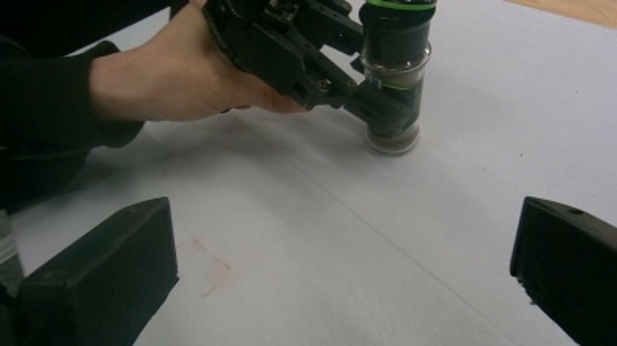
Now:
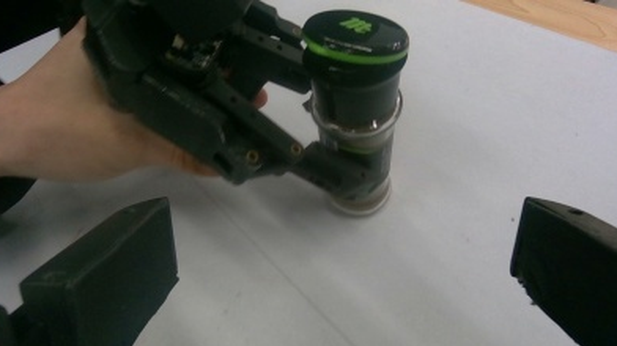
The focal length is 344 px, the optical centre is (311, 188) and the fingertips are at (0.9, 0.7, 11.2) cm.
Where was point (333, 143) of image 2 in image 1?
[377, 82]
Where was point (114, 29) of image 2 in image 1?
out of view
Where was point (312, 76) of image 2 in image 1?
[365, 26]
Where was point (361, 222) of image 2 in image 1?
[395, 159]
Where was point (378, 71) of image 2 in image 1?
[414, 17]
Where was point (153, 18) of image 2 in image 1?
out of view
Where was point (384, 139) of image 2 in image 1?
[417, 79]
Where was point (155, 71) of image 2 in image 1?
[258, 21]
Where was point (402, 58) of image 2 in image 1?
[432, 9]
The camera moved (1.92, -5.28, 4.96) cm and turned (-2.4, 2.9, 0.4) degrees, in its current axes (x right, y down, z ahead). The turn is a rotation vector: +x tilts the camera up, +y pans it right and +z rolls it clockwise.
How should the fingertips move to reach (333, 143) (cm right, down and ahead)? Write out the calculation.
In image 1: (377, 82)
Lens distortion: small
With the camera's turn undone = (377, 82) rotated by (2.4, -2.9, -0.4) degrees = (359, 67)
Disparity in y = 67 − 143 = -76 px
Pixels from centre = 67 − 188 = -121 px
Depth = (focal length × move down − pixels from centre × move ahead) ÷ disparity = (344 × (-5.28) − (-121) × 4.96) ÷ (-76) = (-1816.32 − (-600.16)) ÷ (-76) = -1216.16 ÷ (-76) = 16.0 cm
Right of the camera = (x − centre x) × depth ÷ focal length = (333 − 311) × 16.0 ÷ 344 = 1.0 cm
Down from the camera = (y − centre y) × depth ÷ focal length = (143 − 188) × 16.0 ÷ 344 = -2.1 cm
From the fingertips = (right, down, depth) − fingertips = (1.0, -2.1, 16.0) − (0.9, 0.7, 11.2) = (0.1, -2.8, 4.8) cm
Between the fingers? no
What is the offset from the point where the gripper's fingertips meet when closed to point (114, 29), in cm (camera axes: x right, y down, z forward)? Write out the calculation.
In image 1: out of view, so can't triangulate
Depth ≈ 12.1 cm
Right of the camera = (x − centre x) × depth ÷ focal length = (114 − 311) × 12.1 ÷ 344 = -6.9 cm
Down from the camera = (y − centre y) × depth ÷ focal length = (29 − 188) × 12.1 ÷ 344 = -5.6 cm
From the fingertips = (right, down, depth) − fingertips = (-6.9, -5.6, 12.1) − (0.9, 0.7, 11.2) = (-7.8, -6.3, 0.9) cm
Between the fingers? no
